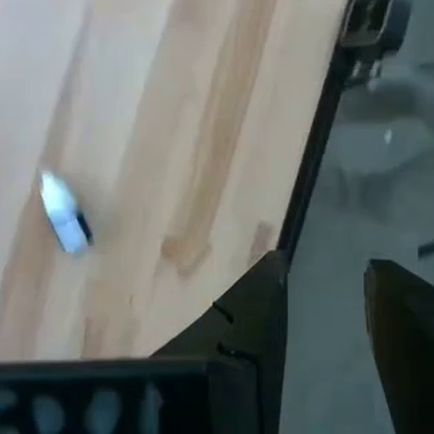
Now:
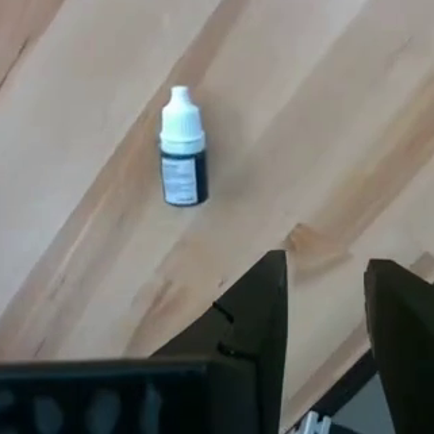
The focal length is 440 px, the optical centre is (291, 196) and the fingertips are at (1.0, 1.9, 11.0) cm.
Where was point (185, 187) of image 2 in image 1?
[78, 241]
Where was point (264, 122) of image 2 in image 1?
[113, 177]
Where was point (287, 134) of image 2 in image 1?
[131, 181]
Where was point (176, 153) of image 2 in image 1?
[62, 219]
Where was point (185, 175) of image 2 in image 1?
[75, 232]
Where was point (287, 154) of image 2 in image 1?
[137, 194]
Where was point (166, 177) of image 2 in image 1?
[62, 238]
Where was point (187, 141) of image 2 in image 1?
[66, 208]
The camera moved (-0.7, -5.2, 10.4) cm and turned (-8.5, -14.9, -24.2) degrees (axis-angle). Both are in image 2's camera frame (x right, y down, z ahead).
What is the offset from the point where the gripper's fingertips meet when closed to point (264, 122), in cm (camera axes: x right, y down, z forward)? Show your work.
Match in image 1: (113, 177)
Lens distortion: small
Corrected for the turn = (113, 177) rotated by (8.5, 14.9, 24.2) degrees = (266, 69)
Shift in y = 69 - 122 = -53 px
Pixels from centre = 69 - 196 = -127 px
Depth = (focal length × move down - pixels from centre × move ahead) / shift = (440 × (-5.2) - (-127) × 10.4) / (-53) = (-2288 - (-1320.8)) / (-53) = -967.2 / (-53) = 18.2 cm
Right of the camera = (x - centre x) × depth / focal length = (264 - 291) × 18.2 / 440 = -1.1 cm
Down from the camera = (y - centre y) × depth / focal length = (122 - 196) × 18.2 / 440 = -3.1 cm
Offset = (right, down, depth) - fingertips = (-1.1, -3.1, 18.2) - (1.0, 1.9, 11.0) = (-2.1, -5.0, 7.2) cm
Is that point where the fingertips would close? no
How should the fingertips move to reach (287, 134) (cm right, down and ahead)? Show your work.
Match in image 1: (131, 181)
Lens distortion: small
Corrected for the turn = (131, 181) rotated by (8.5, 14.9, 24.2) degrees = (279, 79)
Shift in y = 79 - 134 = -55 px
Pixels from centre = 79 - 196 = -117 px
Depth = (focal length × move down - pixels from centre × move ahead) / shift = (440 × (-5.2) - (-117) × 10.4) / (-55) = (-2288 - (-1216.8)) / (-55) = -1071.2 / (-55) = 19.5 cm
Right of the camera = (x - centre x) × depth / focal length = (287 - 291) × 19.5 / 440 = -0.2 cm
Down from the camera = (y - centre y) × depth / focal length = (134 - 196) × 19.5 / 440 = -2.7 cm
Offset = (right, down, depth) - fingertips = (-0.2, -2.7, 19.5) - (1.0, 1.9, 11.0) = (-1.2, -4.6, 8.5) cm
Is that point where the fingertips would close? no
